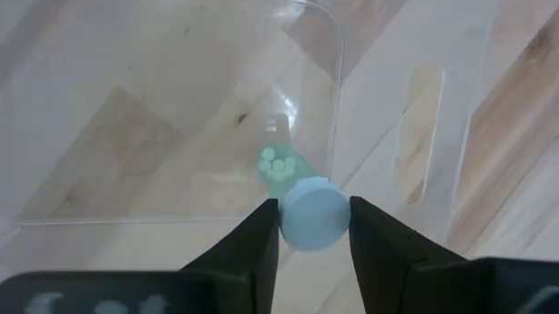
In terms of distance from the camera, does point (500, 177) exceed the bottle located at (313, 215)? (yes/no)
yes

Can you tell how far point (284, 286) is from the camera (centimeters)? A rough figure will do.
19 centimeters

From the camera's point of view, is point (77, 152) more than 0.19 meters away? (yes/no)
no

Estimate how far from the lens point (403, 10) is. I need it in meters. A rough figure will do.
0.17 meters

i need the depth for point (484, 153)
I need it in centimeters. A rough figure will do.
21 centimeters

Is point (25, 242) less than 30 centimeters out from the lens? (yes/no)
yes

